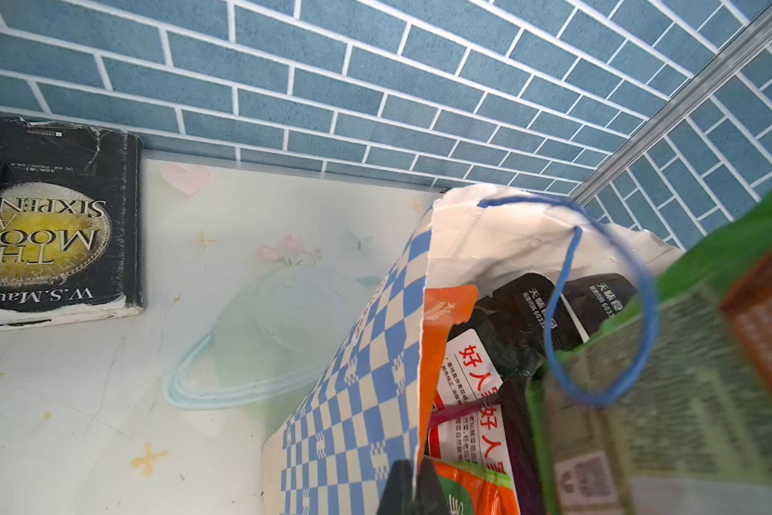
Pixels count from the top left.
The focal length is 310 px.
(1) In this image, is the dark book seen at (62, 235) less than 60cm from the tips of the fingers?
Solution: Yes
